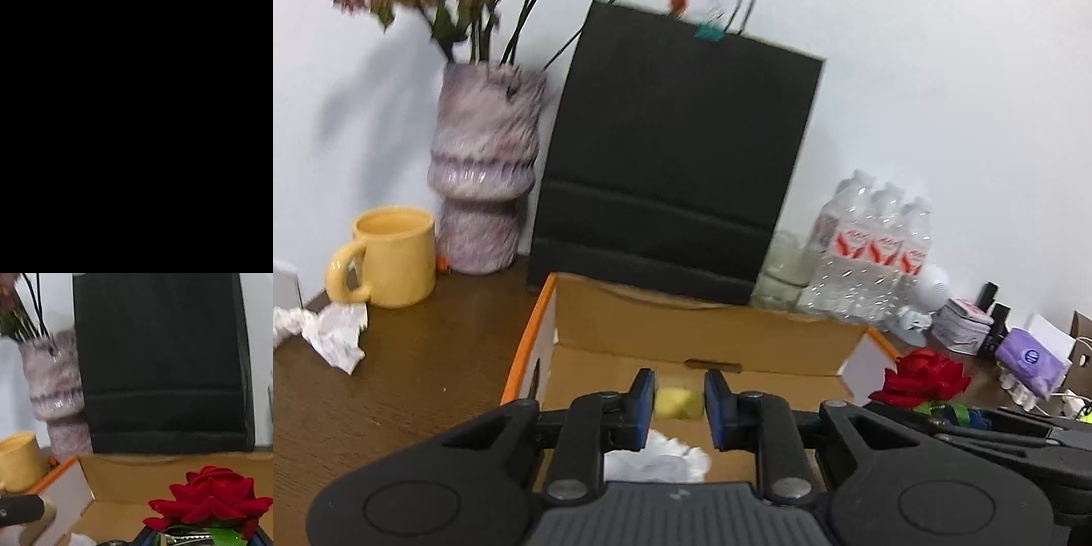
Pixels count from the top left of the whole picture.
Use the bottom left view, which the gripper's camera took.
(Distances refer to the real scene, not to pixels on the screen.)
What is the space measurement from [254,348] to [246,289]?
0.100 metres

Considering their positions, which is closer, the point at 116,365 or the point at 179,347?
the point at 179,347

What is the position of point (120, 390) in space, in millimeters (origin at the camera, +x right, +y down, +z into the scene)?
(-25, -29, 459)

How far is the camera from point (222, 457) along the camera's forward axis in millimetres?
316

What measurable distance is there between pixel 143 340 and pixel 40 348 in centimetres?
19.0

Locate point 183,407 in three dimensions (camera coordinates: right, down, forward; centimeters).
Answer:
(6.6, -0.3, 41.8)

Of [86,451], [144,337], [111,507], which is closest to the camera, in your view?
[111,507]

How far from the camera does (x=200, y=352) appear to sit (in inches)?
15.05

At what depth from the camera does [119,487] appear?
0.388 m

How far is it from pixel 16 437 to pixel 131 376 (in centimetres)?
27.5

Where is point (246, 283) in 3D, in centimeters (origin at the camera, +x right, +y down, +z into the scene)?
(16.2, -20.7, 43.1)

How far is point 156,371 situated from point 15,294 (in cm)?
27.1

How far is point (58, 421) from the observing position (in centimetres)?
54.4

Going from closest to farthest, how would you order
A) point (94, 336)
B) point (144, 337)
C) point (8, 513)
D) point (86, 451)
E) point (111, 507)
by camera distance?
point (8, 513) < point (111, 507) < point (144, 337) < point (94, 336) < point (86, 451)

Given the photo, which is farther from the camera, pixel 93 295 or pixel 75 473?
pixel 93 295

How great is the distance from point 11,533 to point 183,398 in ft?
0.912

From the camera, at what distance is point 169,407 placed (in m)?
0.429

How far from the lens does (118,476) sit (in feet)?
1.256

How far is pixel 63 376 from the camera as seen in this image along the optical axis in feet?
1.685

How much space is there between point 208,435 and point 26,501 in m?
0.302

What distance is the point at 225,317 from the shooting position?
1.148ft

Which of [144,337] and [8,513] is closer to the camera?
[8,513]

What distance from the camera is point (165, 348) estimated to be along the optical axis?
0.408 meters
